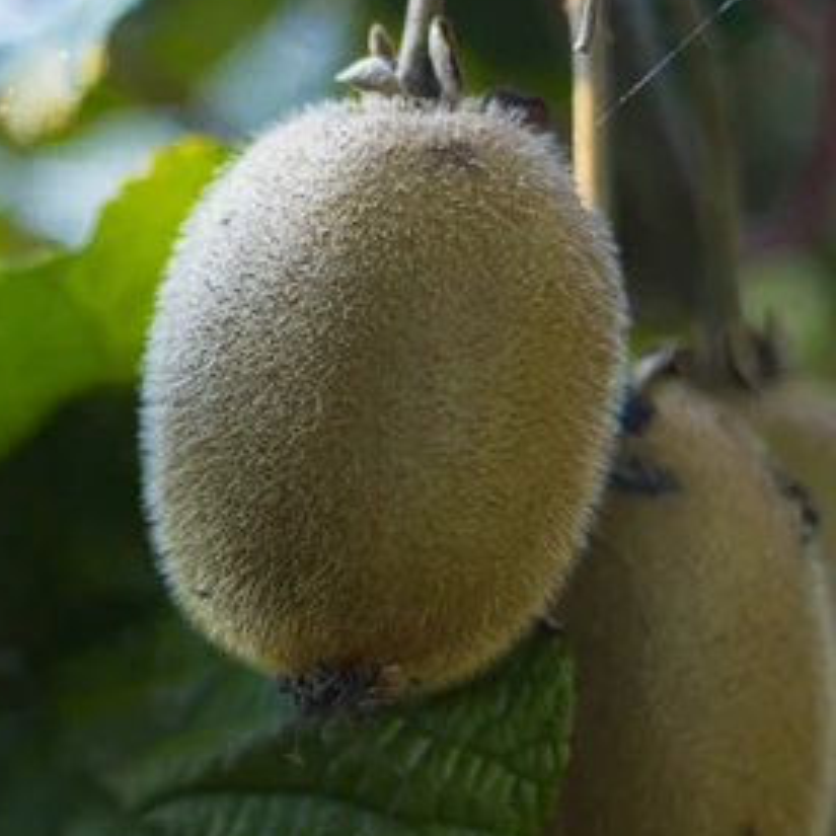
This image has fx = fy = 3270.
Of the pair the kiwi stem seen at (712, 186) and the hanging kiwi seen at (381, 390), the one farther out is the kiwi stem.
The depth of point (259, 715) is 39.6 cm.
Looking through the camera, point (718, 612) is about 37.5 cm away.
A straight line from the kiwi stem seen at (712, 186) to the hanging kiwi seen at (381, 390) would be 12.1 cm long.
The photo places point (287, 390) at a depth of 33.4 cm.
